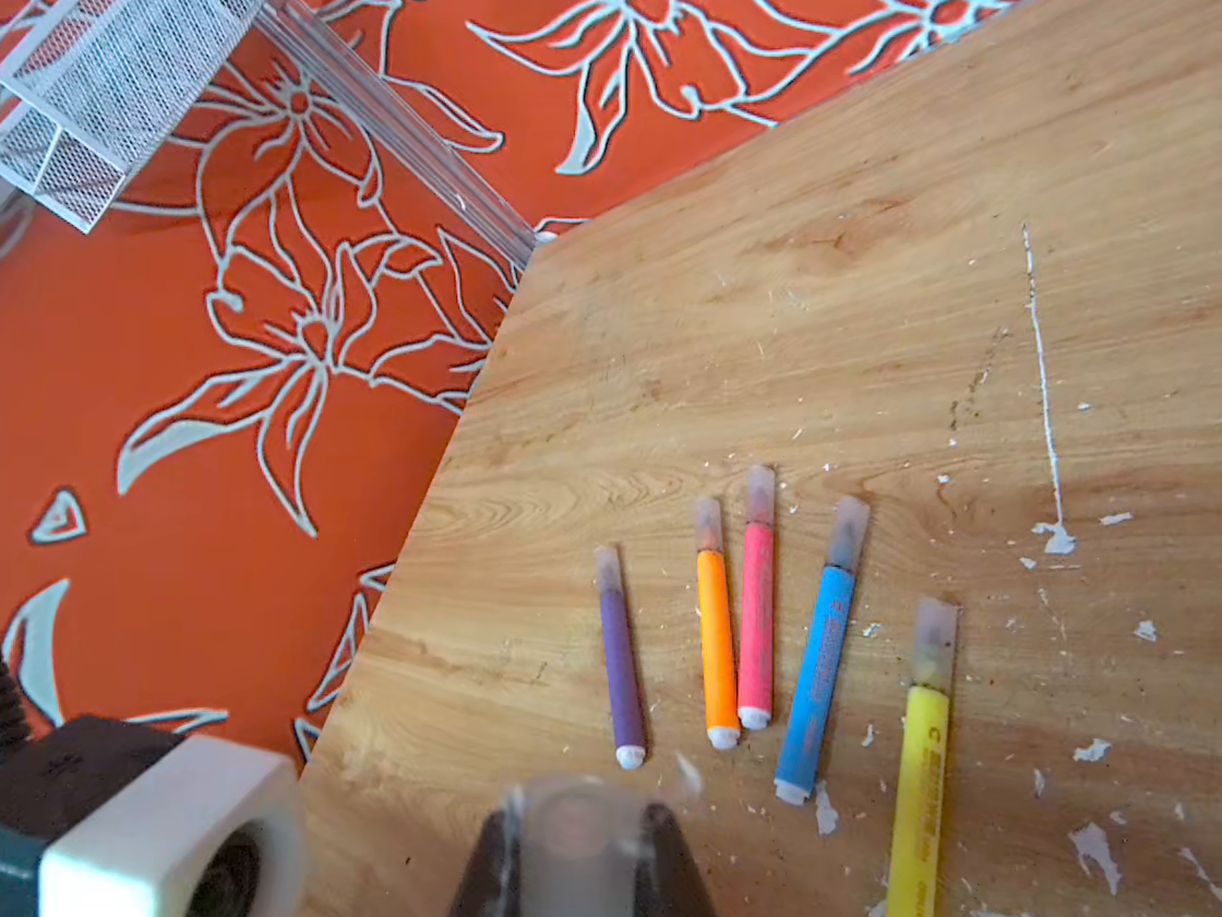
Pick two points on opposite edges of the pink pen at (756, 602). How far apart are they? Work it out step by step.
Physical span ≈ 13.6 cm
Opposite edges: (755, 729), (758, 466)
Apparent span = √((758 - 755)² + (729 - 466)²) = 263 px
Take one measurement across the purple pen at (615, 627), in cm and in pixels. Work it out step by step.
Physical span ≈ 13.5 cm
Opposite edges: (606, 546), (633, 768)
Apparent span = √((633 - 606)² + (768 - 546)²) = 224 px
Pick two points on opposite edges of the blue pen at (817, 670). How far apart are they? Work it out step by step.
Physical span ≈ 13.5 cm
Opposite edges: (790, 802), (854, 498)
Apparent span = √((854 - 790)² + (802 - 498)²) = 311 px
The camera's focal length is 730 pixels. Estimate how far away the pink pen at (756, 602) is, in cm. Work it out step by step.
Distance from the camera = focal length × physical span / apparent span = 730 × 13.6 / 263 = 37.7 cm
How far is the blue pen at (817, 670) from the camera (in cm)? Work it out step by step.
Distance from the camera = focal length × physical span / apparent span = 730 × 13.5 / 311 = 31.7 cm
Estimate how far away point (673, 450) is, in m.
0.498
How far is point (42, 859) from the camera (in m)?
0.103
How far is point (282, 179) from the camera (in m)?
0.731
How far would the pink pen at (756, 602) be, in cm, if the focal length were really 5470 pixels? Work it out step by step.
Distance from the camera = focal length × physical span / apparent span = 5470 × 13.6 / 263 = 282.9 cm
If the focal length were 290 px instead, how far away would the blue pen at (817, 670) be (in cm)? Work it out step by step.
Distance from the camera = focal length × physical span / apparent span = 290 × 13.5 / 311 = 12.6 cm
